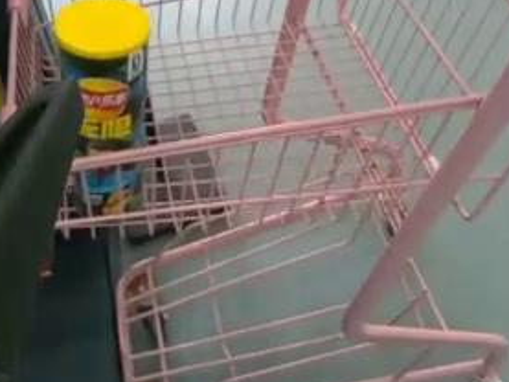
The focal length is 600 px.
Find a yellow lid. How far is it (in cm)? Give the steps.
Pixel: (101, 24)
Edges: (54, 28), (149, 28)
Span in pixels = 149 - 54 = 95 px
True span ≈ 6.7 cm
Depth = focal length · true span / span in pixels = 600 · 6.7 / 95 = 42.3 cm
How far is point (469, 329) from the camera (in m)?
1.149
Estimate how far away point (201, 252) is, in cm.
117.6
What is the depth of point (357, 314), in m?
0.698
